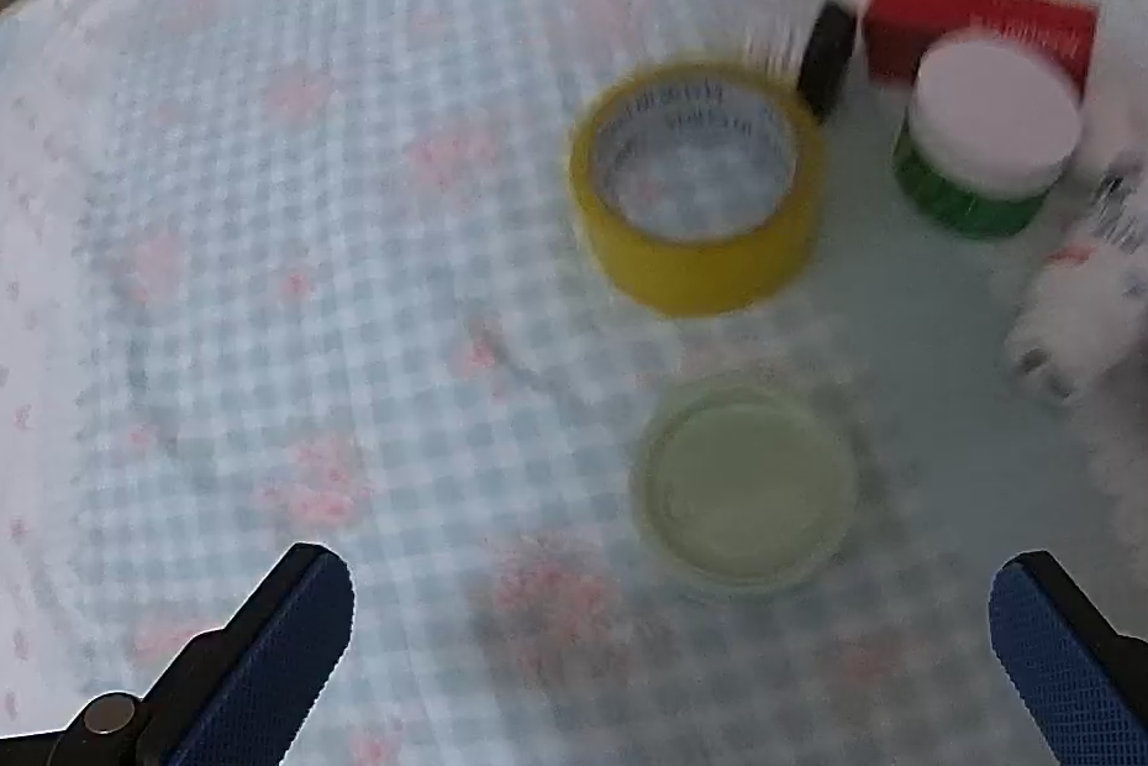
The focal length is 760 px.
Determine which object is narrower in real life: the white lid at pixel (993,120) or the yellow tape roll. -> white lid
What horizontal direction, left or right, takes the yellow tape roll to the white lid in this picture? -> right
Must the red box at pixel (910,9) go left or right to be in the horizontal centre of the picture? -> left
